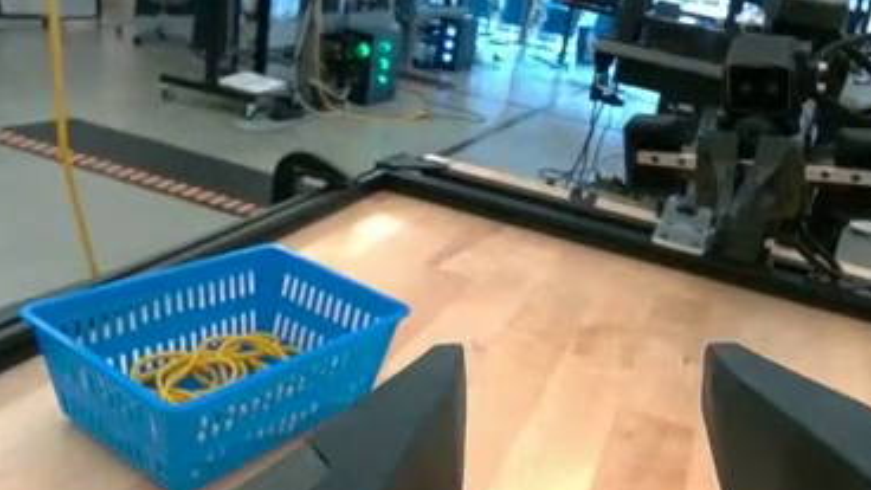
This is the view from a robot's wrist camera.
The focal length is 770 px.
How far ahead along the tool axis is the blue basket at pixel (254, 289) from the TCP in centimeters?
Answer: 32 centimetres.
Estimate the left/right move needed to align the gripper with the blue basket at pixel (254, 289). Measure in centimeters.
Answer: Left: 17 centimetres.
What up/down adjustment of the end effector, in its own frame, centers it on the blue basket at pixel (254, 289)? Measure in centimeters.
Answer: Down: 12 centimetres.
